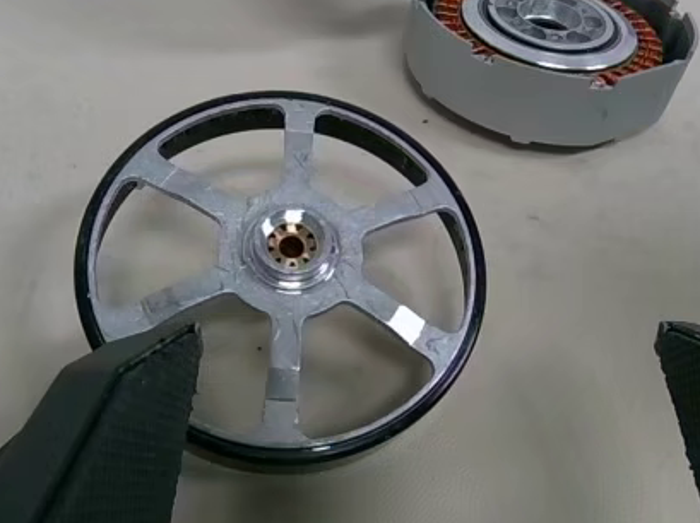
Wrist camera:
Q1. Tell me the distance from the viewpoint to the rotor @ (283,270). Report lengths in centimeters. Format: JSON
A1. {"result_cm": 12.9}

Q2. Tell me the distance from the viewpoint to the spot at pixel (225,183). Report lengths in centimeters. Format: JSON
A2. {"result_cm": 17.9}

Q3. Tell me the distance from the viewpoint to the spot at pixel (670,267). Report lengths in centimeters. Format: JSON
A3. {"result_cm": 17.7}

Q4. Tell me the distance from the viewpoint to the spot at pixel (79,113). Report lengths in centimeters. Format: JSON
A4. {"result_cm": 19.2}

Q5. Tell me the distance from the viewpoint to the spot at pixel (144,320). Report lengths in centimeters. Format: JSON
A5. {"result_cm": 12.7}

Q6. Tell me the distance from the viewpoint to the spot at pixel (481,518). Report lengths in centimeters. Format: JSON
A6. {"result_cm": 12.7}

